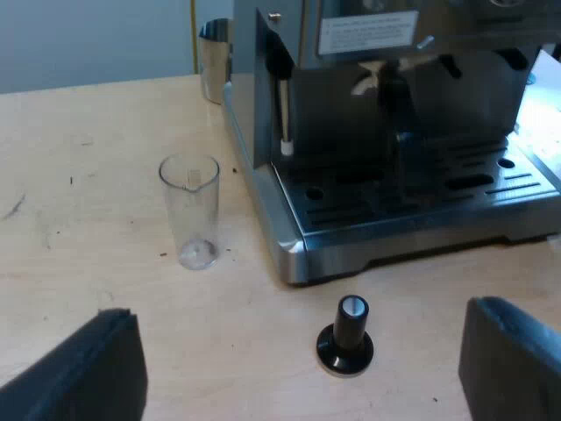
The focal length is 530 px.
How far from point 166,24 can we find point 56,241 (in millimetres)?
641

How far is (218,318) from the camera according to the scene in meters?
0.485

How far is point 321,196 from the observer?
532 mm

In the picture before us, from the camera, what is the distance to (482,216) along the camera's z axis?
1.734 feet

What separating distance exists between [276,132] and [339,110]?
6.7 centimetres

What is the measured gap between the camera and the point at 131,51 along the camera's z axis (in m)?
1.049

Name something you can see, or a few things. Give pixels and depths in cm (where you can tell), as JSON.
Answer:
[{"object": "black-knobbed tamper", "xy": [346, 338], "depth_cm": 43.5}, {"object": "clear measuring glass", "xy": [190, 210]}, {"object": "metal jug", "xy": [213, 57], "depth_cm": 67.8}, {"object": "pale wall", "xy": [88, 40], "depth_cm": 100.8}]

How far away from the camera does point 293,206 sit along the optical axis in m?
0.516

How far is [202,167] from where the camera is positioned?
1.575 ft

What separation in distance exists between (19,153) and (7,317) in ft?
0.788

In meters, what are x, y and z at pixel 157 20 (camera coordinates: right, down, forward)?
(-0.249, -0.390, 1.026)

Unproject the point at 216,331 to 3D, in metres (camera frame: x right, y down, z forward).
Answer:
(-0.063, 0.096, 0.475)

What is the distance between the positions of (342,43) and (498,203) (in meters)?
0.265

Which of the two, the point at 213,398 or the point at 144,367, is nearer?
the point at 144,367

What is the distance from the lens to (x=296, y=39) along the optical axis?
362mm

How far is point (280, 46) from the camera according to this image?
1.502 feet

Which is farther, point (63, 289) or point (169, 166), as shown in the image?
point (63, 289)

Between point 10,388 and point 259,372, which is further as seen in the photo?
point 259,372
